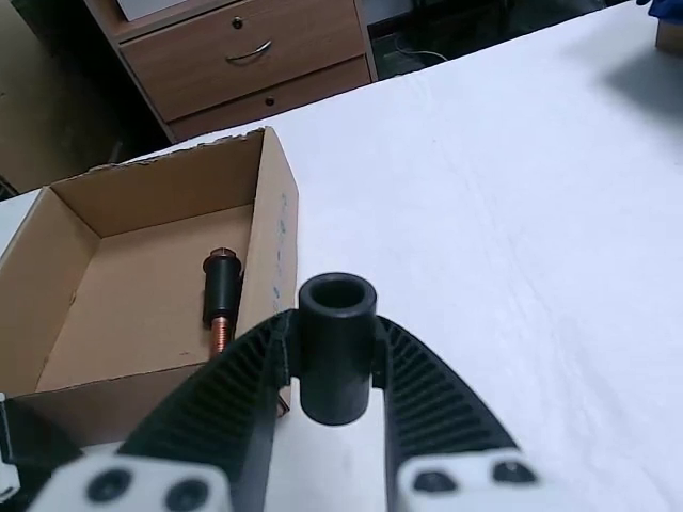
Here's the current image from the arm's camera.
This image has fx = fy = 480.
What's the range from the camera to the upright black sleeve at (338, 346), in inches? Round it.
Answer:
5in
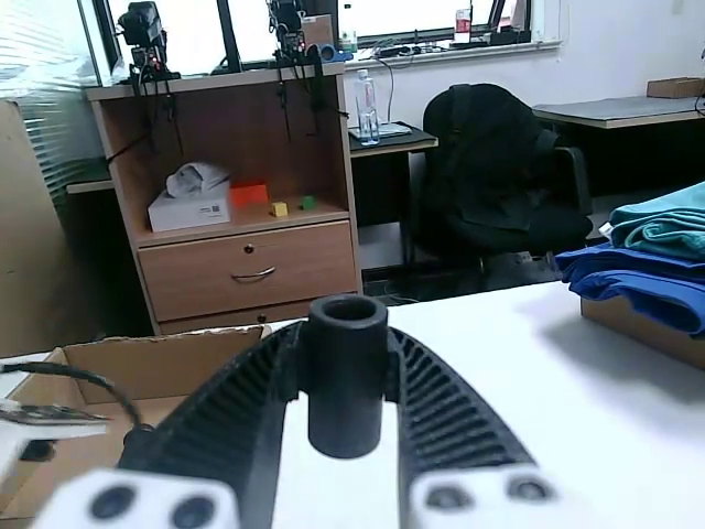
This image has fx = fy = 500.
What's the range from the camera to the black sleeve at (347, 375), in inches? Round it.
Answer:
5in
